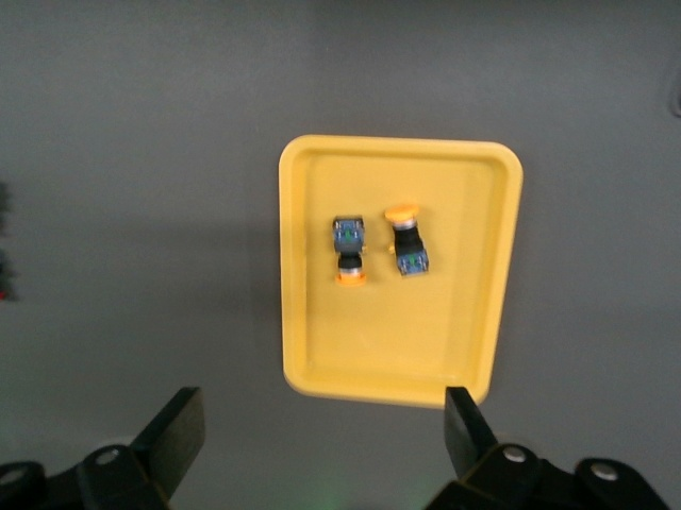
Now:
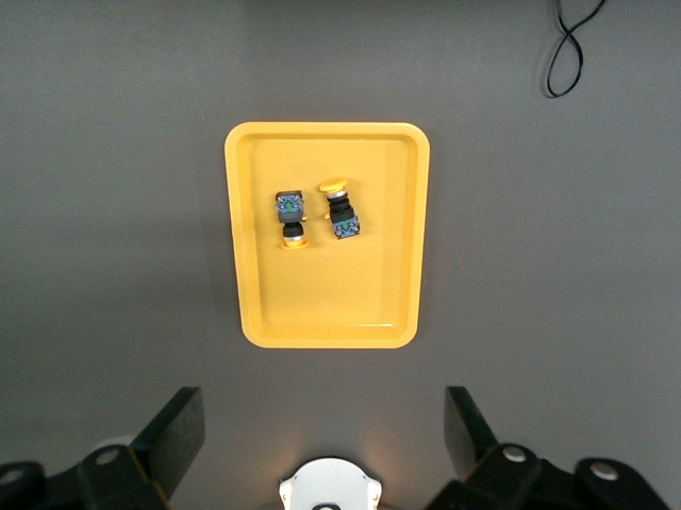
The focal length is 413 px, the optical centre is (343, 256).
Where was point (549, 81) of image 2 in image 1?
[679, 96]
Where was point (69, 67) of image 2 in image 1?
[120, 70]
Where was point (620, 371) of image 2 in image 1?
out of view
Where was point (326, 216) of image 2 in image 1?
[389, 247]
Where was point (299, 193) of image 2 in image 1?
[360, 219]
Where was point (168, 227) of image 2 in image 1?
[210, 249]
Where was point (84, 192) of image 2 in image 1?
[124, 206]
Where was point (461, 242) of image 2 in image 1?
[550, 288]
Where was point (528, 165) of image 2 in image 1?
[644, 199]
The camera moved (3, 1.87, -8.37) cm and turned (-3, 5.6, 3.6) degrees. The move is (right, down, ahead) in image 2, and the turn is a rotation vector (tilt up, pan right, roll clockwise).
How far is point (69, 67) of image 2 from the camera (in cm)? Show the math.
In image 1: (120, 70)
Lens distortion: small
Without the rotation = (120, 70) rotated by (3, -5.6, -3.6) degrees = (45, 48)
Shift in x = 45 - 69 = -24 px
Pixels from centre = 45 - 343 = -298 px
Depth = (focal length × move right - pixels from centre × move ahead) / shift = (413 × 3 - (-298) × (-8.37)) / (-24) = (1239 - 2494.26) / (-24) = -1255.26 / (-24) = 52.3 cm
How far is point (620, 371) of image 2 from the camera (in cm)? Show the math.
In image 1: out of view, so can't triangulate
Estimated depth ≈ 68.2 cm
